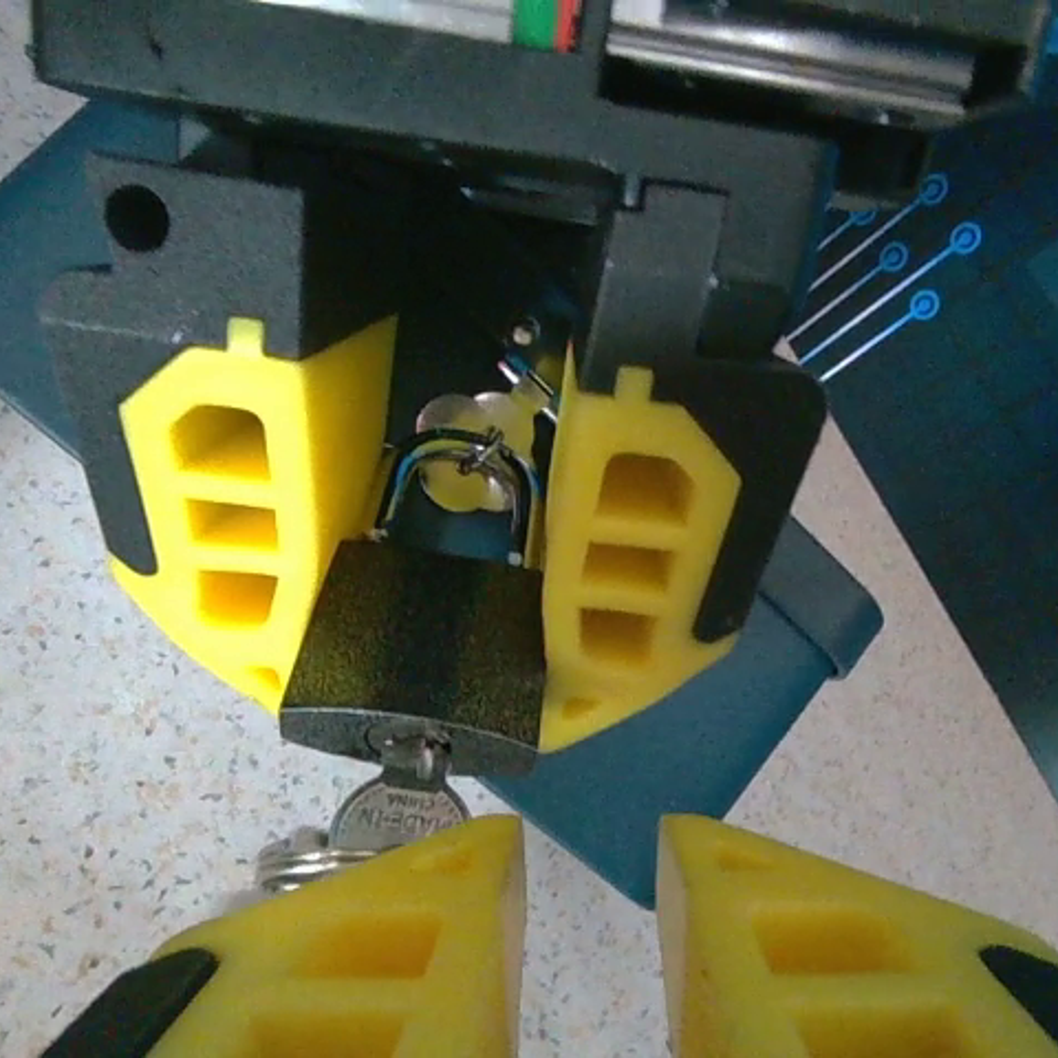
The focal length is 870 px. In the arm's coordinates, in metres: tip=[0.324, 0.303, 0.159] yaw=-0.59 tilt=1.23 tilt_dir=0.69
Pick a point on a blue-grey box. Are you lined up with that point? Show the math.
Blue-grey box: pixel (752, 728)
Going straight down, the gripper lands at: (157, 1034)
Error right in the picture: about 0.057 m
Error up in the picture: about 0.041 m
Picture right, in the arm's axes = (cos(yaw), sin(yaw)) = (cos(-0.59), sin(-0.59)) = (0.831, -0.556)
Picture up, in the arm's axes = (-sin(yaw), cos(yaw)) = (0.556, 0.831)
Move = error right * picture right + error up * picture up = 0.057 * (0.831, -0.556) + 0.041 * (0.556, 0.831) = (0.070, 0.002) m
Target = tip + move = (0.324, 0.303) + (0.070, 0.002) = (0.394, 0.305) m
Distance to move = sqrt(0.070^2 + 0.002^2) = 0.070 m
Lined up (within 0.02 m)? 0.070 >= 0.02, so no
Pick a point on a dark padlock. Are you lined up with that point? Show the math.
Dark padlock: pixel (415, 644)
Going straight down, the gripper lands at: (157, 1034)
Error right in the picture: about -0.018 m, after correcting for the viewing angle (in raw pixels, the point is right of the landing spot)
Error up in the picture: about 0.027 m
Picture right, in the arm's axes = (cos(yaw), sin(yaw)) = (cos(-0.59), sin(-0.59)) = (0.831, -0.556)
Picture up, in the arm's axes = (-sin(yaw), cos(yaw)) = (0.556, 0.831)
Move = error right * picture right + error up * picture up = -0.018 * (0.831, -0.556) + 0.027 * (0.556, 0.831) = (0.000, 0.032) m
Target = tip + move = (0.324, 0.303) + (0.000, 0.032) = (0.324, 0.335) m
Distance to move = sqrt(0.000^2 + 0.032^2) = 0.032 m
Lined up (within 0.02 m)? 0.032 >= 0.02, so no
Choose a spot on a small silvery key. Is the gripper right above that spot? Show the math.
Small silvery key: pixel (391, 787)
Going straight down, the gripper lands at: (157, 1034)
Error right in the picture: about -0.014 m, after correcting for the viewing angle (in raw pixels, the point is right of the landing spot)
Error up in the picture: about 0.011 m
Picture right, in the arm's axes = (cos(yaw), sin(yaw)) = (cos(-0.59), sin(-0.59)) = (0.831, -0.556)
Picture up, in the arm's axes = (-sin(yaw), cos(yaw)) = (0.556, 0.831)
Move = error right * picture right + error up * picture up = -0.014 * (0.831, -0.556) + 0.011 * (0.556, 0.831) = (-0.006, 0.017) m
Target = tip + move = (0.324, 0.303) + (-0.006, 0.017) = (0.318, 0.320) m
Distance to move = sqrt((-0.006)^2 + 0.017^2) = 0.018 m
Lined up (within 0.02 m)? 0.018 < 0.02, so yes
